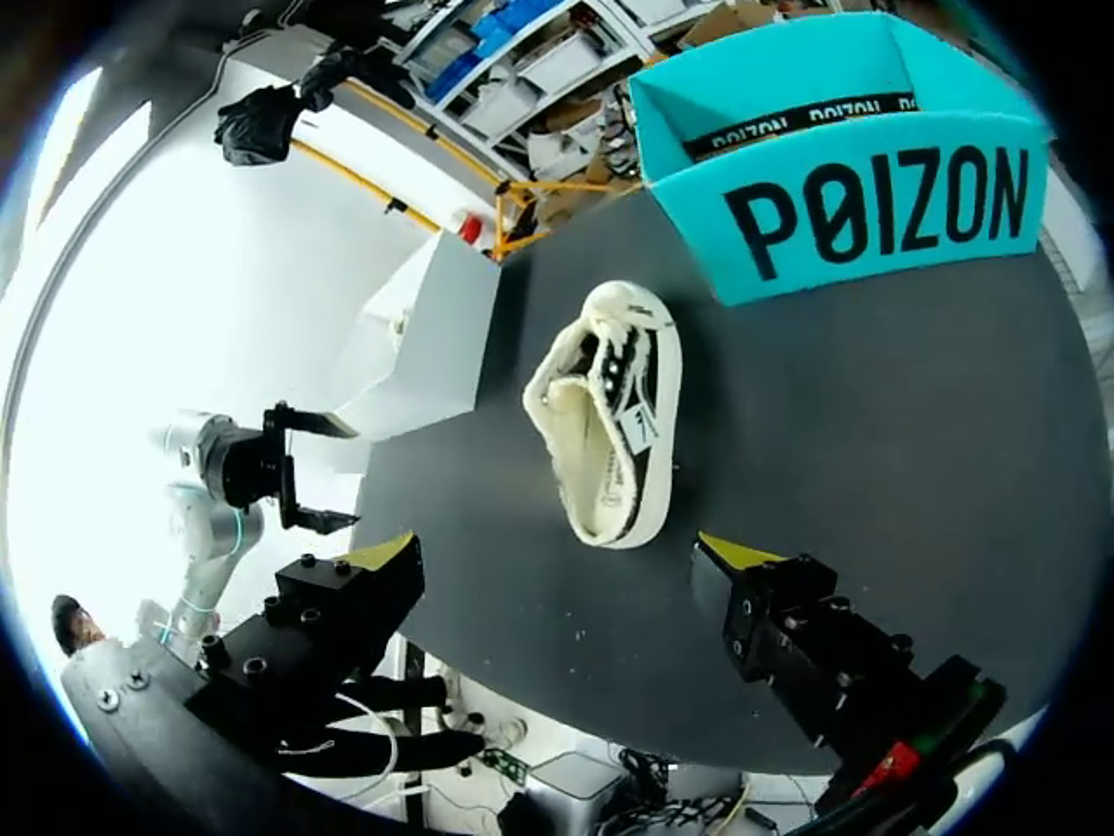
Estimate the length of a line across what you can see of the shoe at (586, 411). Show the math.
Real span ≈ 13.0 cm
Edge pixels: (525, 406), (676, 420)
Apparent span = √((676 - 525)² + (420 - 406)²) = 152 px
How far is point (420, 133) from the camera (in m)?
1.580
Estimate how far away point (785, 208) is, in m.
0.193
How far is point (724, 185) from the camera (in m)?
0.193
